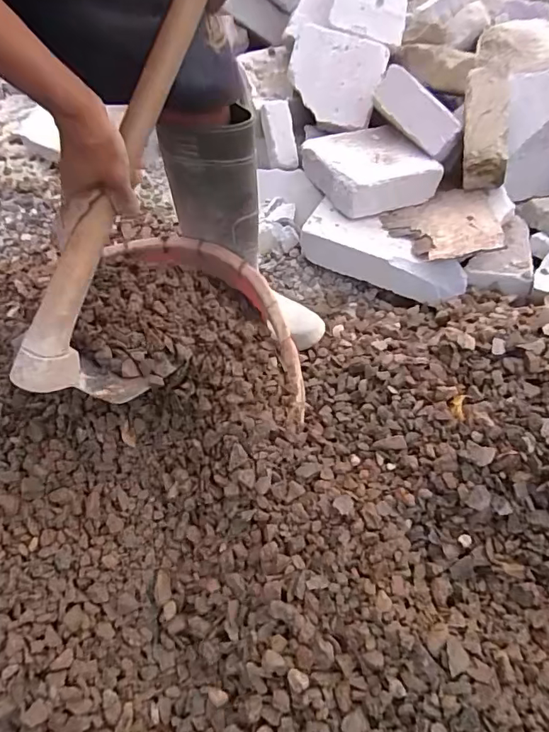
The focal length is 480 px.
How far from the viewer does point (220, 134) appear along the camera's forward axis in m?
0.638

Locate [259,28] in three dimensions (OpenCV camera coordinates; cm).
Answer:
(-3.7, -80.5, 115.3)

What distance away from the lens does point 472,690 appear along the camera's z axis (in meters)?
0.474

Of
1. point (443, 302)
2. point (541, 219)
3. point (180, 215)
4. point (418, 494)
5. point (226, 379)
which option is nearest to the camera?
point (418, 494)

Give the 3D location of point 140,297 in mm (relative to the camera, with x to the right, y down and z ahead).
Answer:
(-187, -96, 671)

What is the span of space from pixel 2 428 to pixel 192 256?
38.5cm

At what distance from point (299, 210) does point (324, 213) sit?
0.310 ft

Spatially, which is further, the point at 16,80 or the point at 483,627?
the point at 483,627

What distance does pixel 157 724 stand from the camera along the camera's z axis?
55.8 cm

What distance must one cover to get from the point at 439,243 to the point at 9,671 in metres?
0.877

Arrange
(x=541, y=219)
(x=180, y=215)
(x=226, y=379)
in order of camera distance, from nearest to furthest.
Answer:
(x=226, y=379), (x=180, y=215), (x=541, y=219)

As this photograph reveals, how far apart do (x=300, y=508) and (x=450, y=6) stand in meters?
1.209

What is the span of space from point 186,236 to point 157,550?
1.570 ft

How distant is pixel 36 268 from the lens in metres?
1.026

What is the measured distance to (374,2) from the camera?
100.3cm

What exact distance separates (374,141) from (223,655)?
933 mm

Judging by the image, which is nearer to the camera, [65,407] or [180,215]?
[65,407]

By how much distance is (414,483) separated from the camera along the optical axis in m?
0.617

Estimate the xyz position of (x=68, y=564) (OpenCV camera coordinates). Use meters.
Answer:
(-0.264, 0.253, 0.618)

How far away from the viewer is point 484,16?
1.124 m

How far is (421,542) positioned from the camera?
0.606 meters

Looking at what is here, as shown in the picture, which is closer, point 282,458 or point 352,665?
point 352,665

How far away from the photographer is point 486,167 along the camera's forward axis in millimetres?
874
